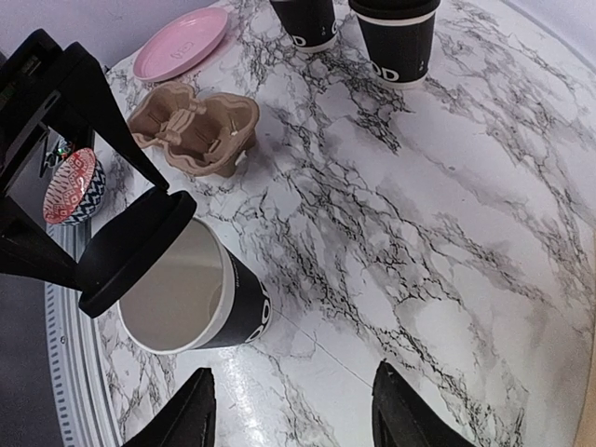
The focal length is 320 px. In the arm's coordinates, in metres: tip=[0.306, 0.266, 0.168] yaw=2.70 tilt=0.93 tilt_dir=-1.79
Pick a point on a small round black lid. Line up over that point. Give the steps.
Small round black lid: at (128, 244)
Where the gripper would land: (350, 370)
Gap right in the image ~ -0.069 m
Gap up in the image ~ 0.053 m
Image right, in the arm's axes = (cos(yaw), sin(yaw)) = (cos(2.70), sin(2.70)) = (-0.904, 0.427)
Image up, in the arm's axes = (-sin(yaw), cos(yaw)) = (-0.427, -0.904)
Move = gap right * image right + gap up * image up = -0.069 * (-0.904, 0.427) + 0.053 * (-0.427, -0.904) = (0.040, -0.077) m
Target = tip + move = (0.306, 0.266) + (0.040, -0.077) = (0.346, 0.189) m
Distance to move = sqrt(0.040**2 + (-0.077)**2) = 0.087 m
Lined up to begin with (within 0.02 m)? 0.087 >= 0.02, so no
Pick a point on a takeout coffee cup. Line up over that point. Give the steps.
Takeout coffee cup: at (398, 27)
Where the gripper would land: (350, 370)
Gap right in the image ~ 0.084 m
Gap up in the image ~ 0.262 m
Image right, in the arm's axes = (cos(yaw), sin(yaw)) = (cos(2.70), sin(2.70)) = (-0.904, 0.427)
Image up, in the arm's axes = (-sin(yaw), cos(yaw)) = (-0.427, -0.904)
Move = gap right * image right + gap up * image up = 0.084 * (-0.904, 0.427) + 0.262 * (-0.427, -0.904) = (-0.188, -0.201) m
Target = tip + move = (0.306, 0.266) + (-0.188, -0.201) = (0.118, 0.065) m
Distance to move = sqrt((-0.188)**2 + (-0.201)**2) = 0.275 m
Lined up to begin with (within 0.02 m)? 0.275 >= 0.02, so no
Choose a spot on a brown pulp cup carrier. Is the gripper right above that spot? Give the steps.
Brown pulp cup carrier: at (201, 134)
Where the gripper would land: (350, 370)
Gap right in the image ~ -0.147 m
Gap up in the image ~ 0.256 m
Image right, in the arm's axes = (cos(yaw), sin(yaw)) = (cos(2.70), sin(2.70)) = (-0.904, 0.427)
Image up, in the arm's axes = (-sin(yaw), cos(yaw)) = (-0.427, -0.904)
Move = gap right * image right + gap up * image up = -0.147 * (-0.904, 0.427) + 0.256 * (-0.427, -0.904) = (0.024, -0.294) m
Target = tip + move = (0.306, 0.266) + (0.024, -0.294) = (0.330, -0.028) m
Distance to move = sqrt(0.024**2 + (-0.294)**2) = 0.295 m
Lined up (within 0.02 m)? 0.295 >= 0.02, so no
